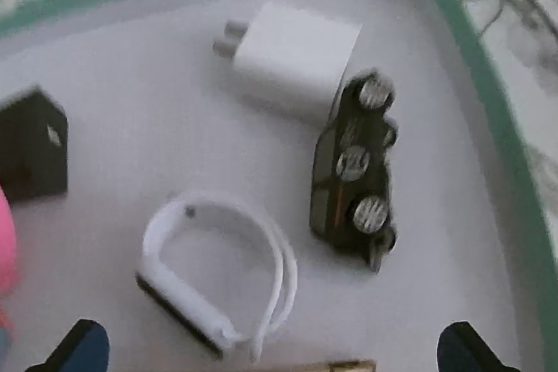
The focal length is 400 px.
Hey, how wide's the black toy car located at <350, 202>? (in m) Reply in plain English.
The width of the black toy car located at <350, 202> is 0.026 m.
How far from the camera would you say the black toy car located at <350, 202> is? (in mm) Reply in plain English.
In this image, the depth of the black toy car located at <350, 202> is roughly 124 mm.
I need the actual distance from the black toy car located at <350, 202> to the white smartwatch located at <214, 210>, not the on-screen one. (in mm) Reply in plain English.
The black toy car located at <350, 202> and the white smartwatch located at <214, 210> sit about 49 mm from each other.
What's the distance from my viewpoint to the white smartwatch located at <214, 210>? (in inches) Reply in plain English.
The camera sees the white smartwatch located at <214, 210> at a depth of 5.6 in.
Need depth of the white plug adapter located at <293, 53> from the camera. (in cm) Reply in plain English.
In this image, the depth of the white plug adapter located at <293, 53> is roughly 14.4 cm.
